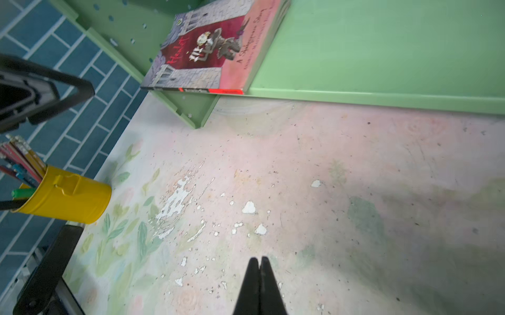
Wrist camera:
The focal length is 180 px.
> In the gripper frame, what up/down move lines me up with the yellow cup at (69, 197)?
Down 12.1 cm
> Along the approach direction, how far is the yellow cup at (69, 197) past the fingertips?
Roughly 22.5 cm
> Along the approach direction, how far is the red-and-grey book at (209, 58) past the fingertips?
Roughly 18.2 cm
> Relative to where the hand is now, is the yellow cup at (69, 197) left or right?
Left
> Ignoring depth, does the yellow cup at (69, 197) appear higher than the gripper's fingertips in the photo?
Yes
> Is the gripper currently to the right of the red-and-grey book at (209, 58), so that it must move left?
Yes
